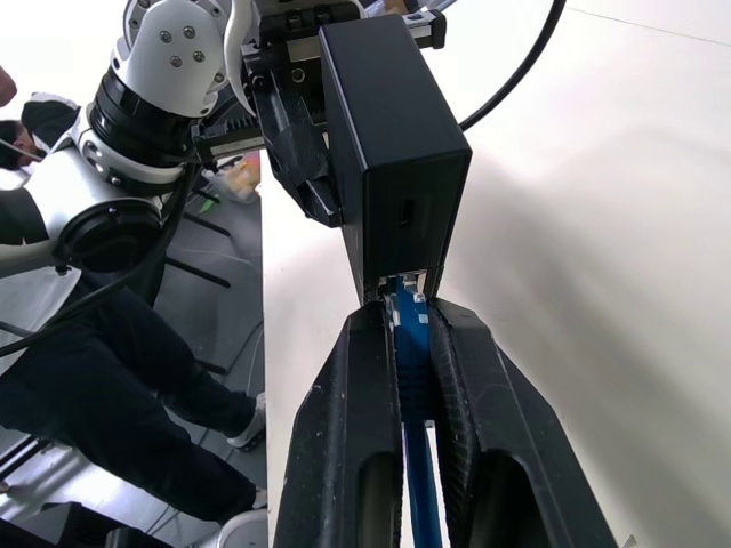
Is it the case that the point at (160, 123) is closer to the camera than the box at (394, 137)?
Nope.
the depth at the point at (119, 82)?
Roughly 22.0 cm.
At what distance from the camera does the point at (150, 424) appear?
Roughly 85.8 cm.
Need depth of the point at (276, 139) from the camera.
Roughly 12.7 cm.
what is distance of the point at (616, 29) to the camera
Roughly 36.4 cm.
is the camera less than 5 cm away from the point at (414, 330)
Nope.
